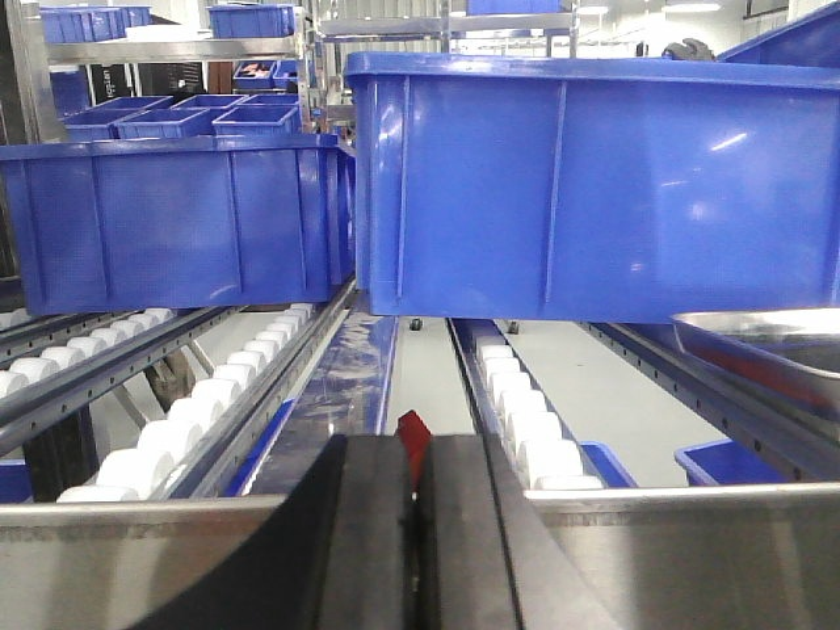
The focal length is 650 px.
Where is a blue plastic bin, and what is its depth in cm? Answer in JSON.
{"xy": [660, 189], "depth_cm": 44.9}
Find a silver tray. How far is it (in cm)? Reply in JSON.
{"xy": [777, 341], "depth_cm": 39.8}
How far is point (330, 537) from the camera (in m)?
0.078
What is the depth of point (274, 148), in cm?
65.7
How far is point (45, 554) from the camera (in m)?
0.191
